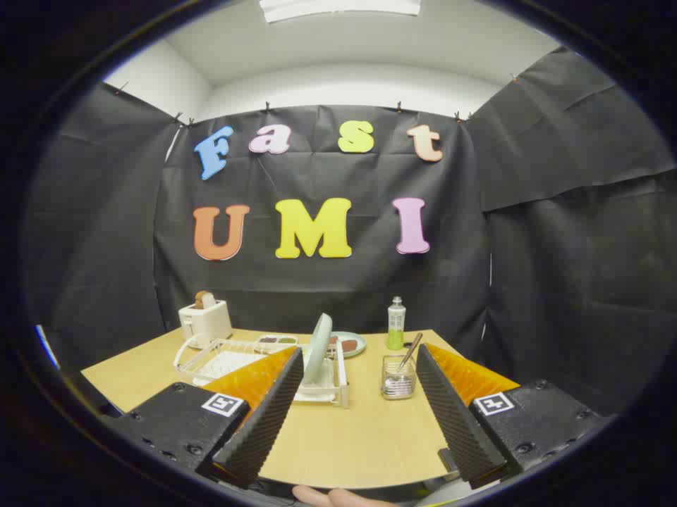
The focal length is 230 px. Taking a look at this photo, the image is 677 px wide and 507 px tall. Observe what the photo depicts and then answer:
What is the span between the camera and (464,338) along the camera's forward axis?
986mm

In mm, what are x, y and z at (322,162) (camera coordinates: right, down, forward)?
(-91, -537, 1079)

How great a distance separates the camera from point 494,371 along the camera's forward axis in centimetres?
79.4

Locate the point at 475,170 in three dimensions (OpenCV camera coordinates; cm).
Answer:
(77.7, -57.1, 105.6)

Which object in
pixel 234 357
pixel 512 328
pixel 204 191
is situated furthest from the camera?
pixel 204 191

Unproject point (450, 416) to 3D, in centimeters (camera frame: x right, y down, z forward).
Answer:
(4.6, 8.1, 6.3)

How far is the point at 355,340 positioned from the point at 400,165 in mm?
995

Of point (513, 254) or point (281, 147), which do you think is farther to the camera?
point (281, 147)

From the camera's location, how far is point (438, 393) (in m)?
0.083

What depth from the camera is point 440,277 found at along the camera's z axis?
103.8 cm

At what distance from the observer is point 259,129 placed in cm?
107.2

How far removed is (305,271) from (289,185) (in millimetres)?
488

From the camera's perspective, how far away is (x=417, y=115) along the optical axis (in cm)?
112.2

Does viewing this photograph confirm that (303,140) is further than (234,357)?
Yes

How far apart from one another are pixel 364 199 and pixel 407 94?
1.026 metres

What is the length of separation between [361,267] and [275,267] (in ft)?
1.318

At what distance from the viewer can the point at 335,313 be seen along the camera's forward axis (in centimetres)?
102.3

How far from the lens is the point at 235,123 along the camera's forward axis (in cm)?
106.7

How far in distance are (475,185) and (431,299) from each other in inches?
30.39

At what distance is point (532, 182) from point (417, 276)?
757 millimetres

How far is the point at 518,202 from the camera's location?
0.750m

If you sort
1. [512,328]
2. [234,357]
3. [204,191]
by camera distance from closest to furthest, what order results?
[234,357], [512,328], [204,191]

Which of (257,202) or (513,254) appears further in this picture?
(257,202)
